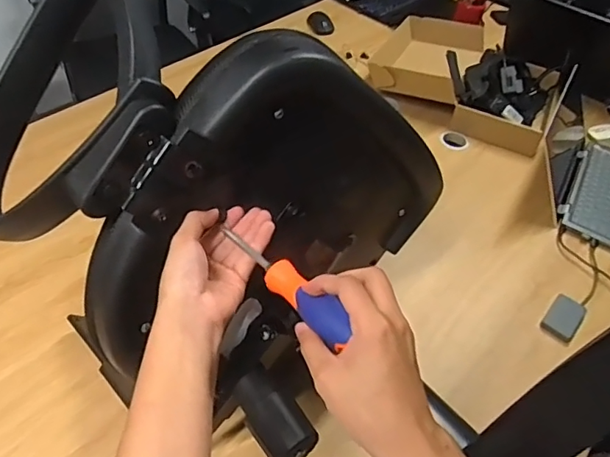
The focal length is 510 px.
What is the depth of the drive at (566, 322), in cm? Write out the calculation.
Edge pixels: (575, 300), (553, 336)
Real size ≈ 7.2 cm
Size in the image = √((575 - 553)² + (336 - 300)²) = 42 px
Distance = focal length · real size / size in the image = 510 · 7.2 / 42 = 87.4 cm
